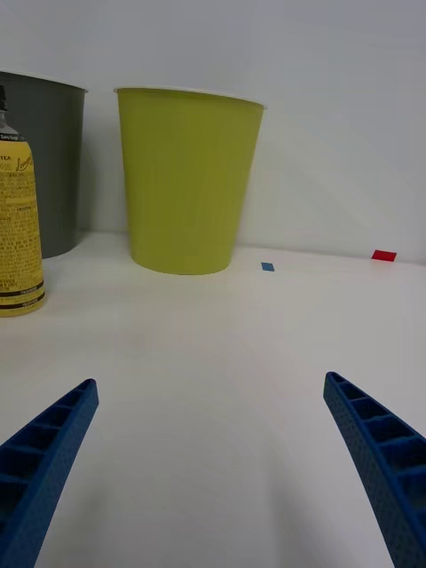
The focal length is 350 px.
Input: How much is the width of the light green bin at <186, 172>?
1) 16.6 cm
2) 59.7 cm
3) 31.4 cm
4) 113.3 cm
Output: 1
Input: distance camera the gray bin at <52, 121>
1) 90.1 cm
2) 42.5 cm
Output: 2
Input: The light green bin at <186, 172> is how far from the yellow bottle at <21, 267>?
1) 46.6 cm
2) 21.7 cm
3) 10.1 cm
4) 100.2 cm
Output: 2
